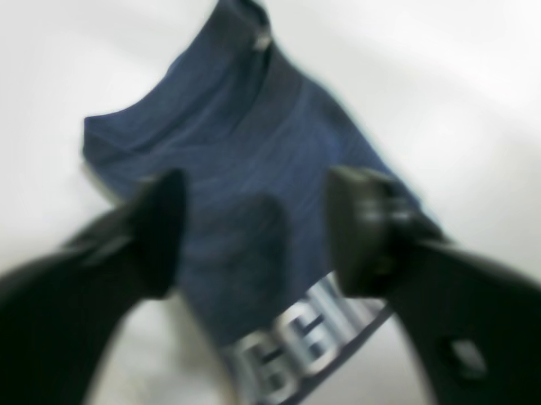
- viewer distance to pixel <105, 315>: 69 mm.
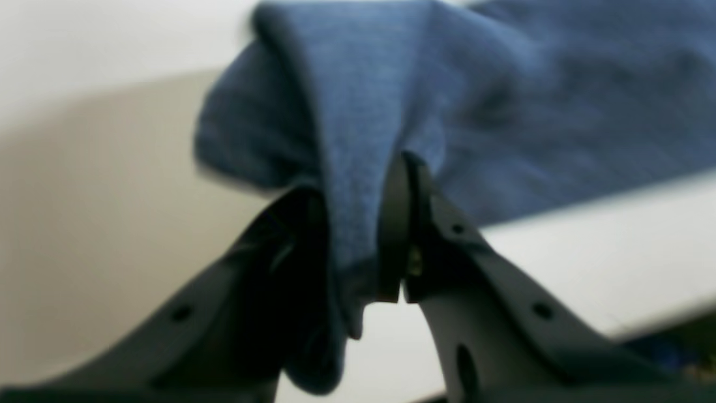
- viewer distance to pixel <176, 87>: 174 mm.
